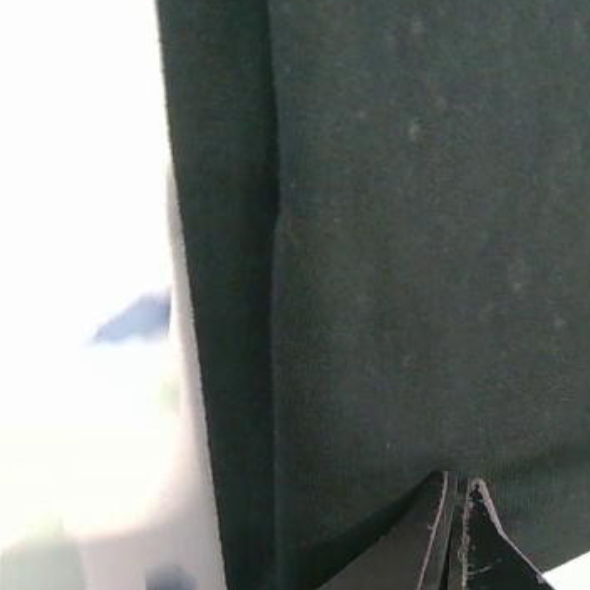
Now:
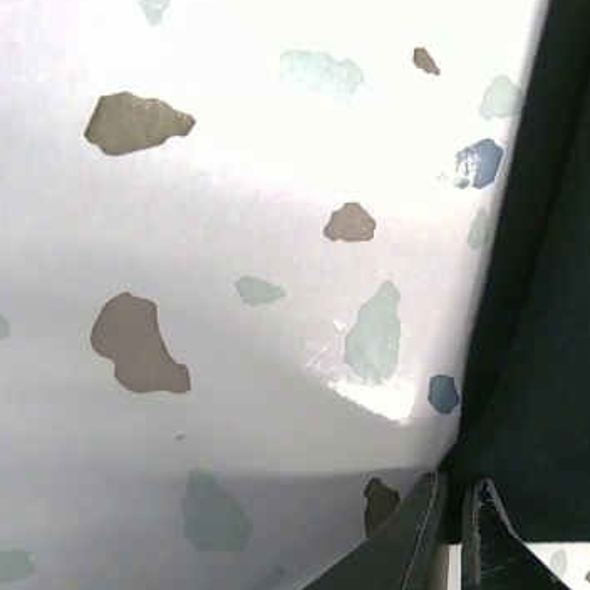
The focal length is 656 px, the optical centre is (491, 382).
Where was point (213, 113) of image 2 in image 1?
out of view
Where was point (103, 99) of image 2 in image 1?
out of view
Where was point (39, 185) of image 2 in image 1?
out of view
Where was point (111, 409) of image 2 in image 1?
out of view
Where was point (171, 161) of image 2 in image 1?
out of view
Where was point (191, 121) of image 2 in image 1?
out of view
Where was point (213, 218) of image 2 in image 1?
out of view
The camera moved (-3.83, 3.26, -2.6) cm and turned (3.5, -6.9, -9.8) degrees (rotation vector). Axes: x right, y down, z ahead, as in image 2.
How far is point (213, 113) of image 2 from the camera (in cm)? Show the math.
Same point in image 1: out of view, so can't triangulate
Depth by eye ≈ 10.6 cm
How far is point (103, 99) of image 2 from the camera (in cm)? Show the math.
Same point in image 1: out of view, so can't triangulate
Depth by eye ≈ 9.7 cm
